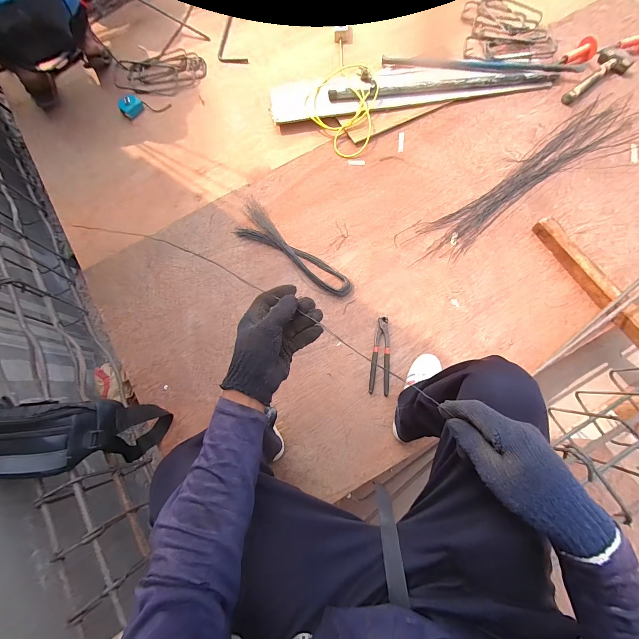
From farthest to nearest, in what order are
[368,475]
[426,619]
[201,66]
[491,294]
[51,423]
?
[201,66], [491,294], [368,475], [51,423], [426,619]

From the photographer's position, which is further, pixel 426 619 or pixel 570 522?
pixel 426 619

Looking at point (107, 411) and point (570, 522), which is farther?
point (107, 411)

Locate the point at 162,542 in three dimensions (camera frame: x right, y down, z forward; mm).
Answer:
(-158, 224, 291)

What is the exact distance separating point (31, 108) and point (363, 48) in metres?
1.461

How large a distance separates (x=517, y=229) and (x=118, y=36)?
1962 millimetres

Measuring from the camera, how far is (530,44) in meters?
1.198

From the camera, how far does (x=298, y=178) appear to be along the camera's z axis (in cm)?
104.8

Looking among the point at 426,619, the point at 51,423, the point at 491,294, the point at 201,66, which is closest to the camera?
the point at 426,619

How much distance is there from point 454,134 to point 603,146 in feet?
1.738

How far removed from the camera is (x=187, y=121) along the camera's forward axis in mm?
1159

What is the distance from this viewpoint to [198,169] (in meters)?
1.081

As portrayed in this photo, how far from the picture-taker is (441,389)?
477 mm

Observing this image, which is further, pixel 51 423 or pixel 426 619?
pixel 51 423

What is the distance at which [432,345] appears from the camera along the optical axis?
850mm

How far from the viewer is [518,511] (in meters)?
0.275

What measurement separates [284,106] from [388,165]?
1.537 feet

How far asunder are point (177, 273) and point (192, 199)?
29.0 centimetres

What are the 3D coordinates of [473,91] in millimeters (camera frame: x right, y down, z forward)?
(591, -879, 1112)

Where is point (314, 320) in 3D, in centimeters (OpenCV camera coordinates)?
(-0.6, 0.1, 39.1)

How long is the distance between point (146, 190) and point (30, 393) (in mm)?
760

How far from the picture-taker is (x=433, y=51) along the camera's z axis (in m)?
1.224

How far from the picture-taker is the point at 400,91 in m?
1.114
